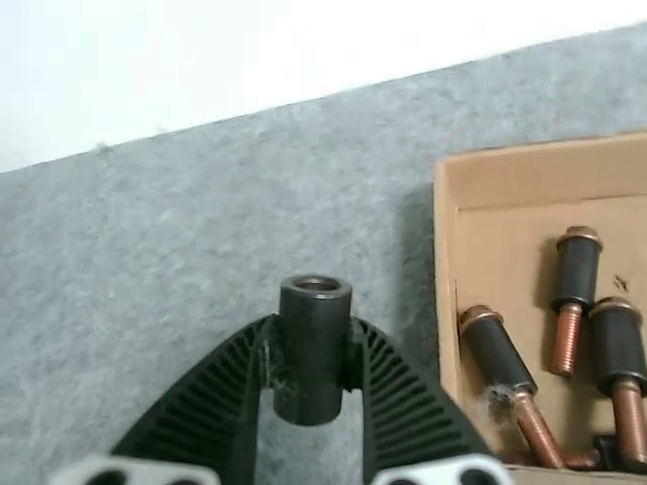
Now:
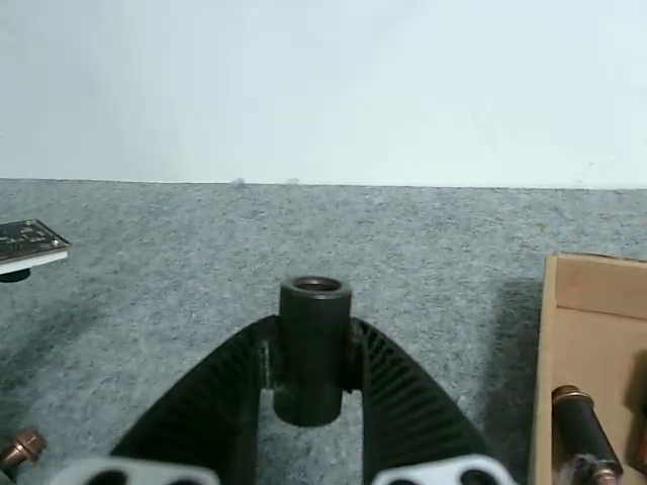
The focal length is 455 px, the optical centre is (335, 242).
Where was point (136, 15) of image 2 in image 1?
out of view
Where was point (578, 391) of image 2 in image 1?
[487, 310]
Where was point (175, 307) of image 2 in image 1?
[57, 324]
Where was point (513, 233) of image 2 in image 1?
[405, 134]
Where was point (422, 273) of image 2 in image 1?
[316, 208]
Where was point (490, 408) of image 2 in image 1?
[405, 346]
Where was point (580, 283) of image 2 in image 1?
[474, 183]
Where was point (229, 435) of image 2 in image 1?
on the gripper
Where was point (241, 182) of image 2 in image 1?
[102, 146]
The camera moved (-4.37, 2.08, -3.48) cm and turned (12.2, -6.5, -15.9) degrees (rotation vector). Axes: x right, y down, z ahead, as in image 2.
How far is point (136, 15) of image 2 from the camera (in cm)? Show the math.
Same point in image 1: out of view, so can't triangulate
Depth by eye ≈ 42.1 cm
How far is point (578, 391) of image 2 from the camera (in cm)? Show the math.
Same point in image 1: (487, 310)
Lens distortion: small
Corrected for the turn = (487, 310) rotated by (-12.2, 6.5, 15.9) degrees = (517, 471)
Parallax in y = 471 - 391 = 80 px
Pixels from centre = 471 - 242 = 229 px
Depth = (focal length * move down - pixels from centre * move ahead) / parallax = (455 * 2.08 - 229 * (-3.48)) / 80 = (946.4 - (-796.92)) / 80 = 1743.32 / 80 = 21.8 cm
